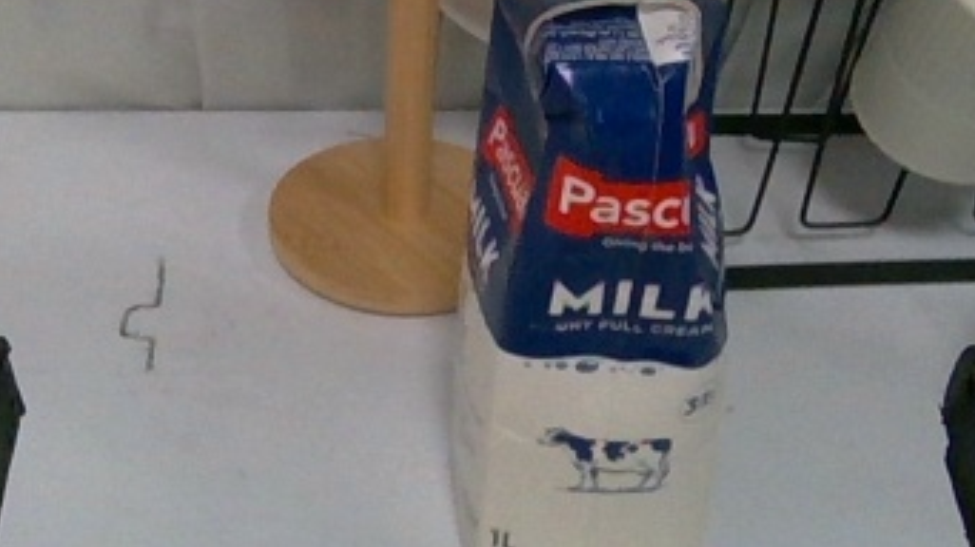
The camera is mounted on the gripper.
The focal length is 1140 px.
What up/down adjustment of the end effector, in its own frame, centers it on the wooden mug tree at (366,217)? Down: 23.2 centimetres
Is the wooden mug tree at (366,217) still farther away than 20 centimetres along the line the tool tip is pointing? Yes
